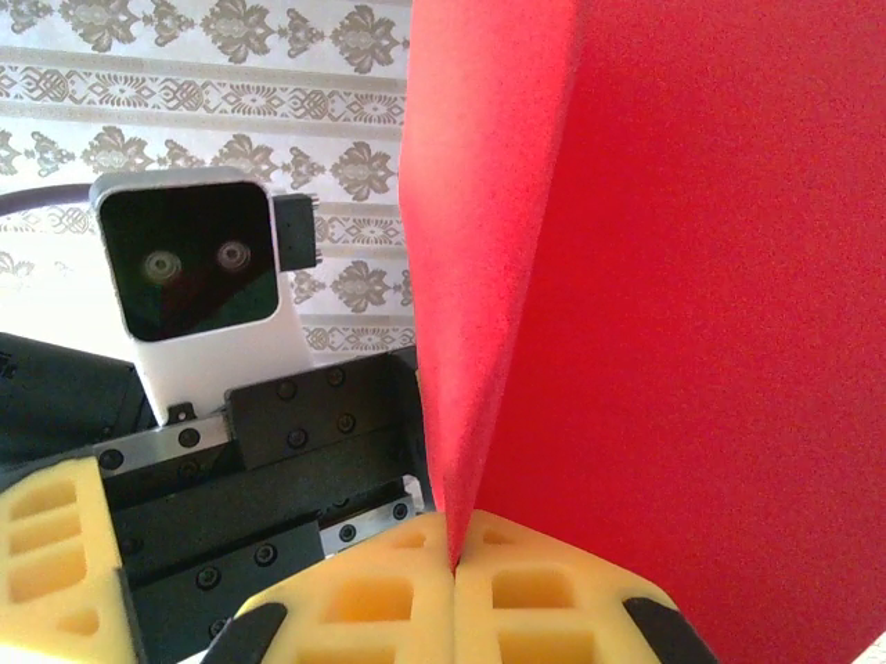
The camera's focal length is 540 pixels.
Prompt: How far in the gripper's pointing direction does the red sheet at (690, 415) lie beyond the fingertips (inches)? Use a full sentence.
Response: Along the gripper's pointing direction, the red sheet at (690, 415) lies ahead of the fingertips by 2.3 in.

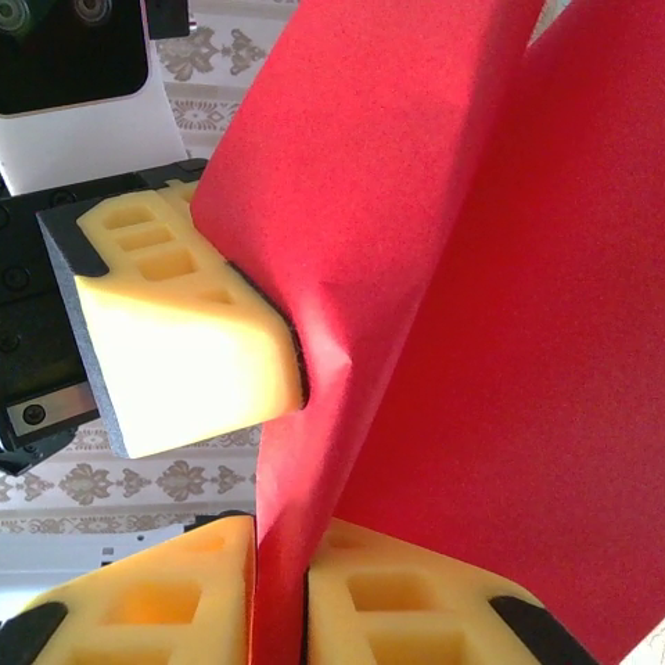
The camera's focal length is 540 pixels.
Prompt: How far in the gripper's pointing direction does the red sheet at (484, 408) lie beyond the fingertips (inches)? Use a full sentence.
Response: Along the gripper's pointing direction, the red sheet at (484, 408) lies ahead of the fingertips by 1.2 in.

